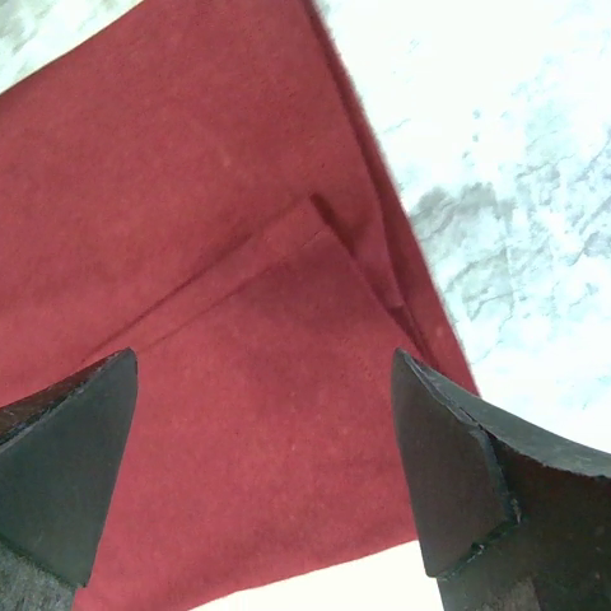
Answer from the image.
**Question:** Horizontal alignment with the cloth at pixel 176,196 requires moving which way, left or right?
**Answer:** left

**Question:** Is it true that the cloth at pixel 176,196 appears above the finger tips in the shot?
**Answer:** yes

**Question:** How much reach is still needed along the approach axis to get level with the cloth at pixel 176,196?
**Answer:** 0.069 metres

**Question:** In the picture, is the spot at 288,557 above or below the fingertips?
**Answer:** below

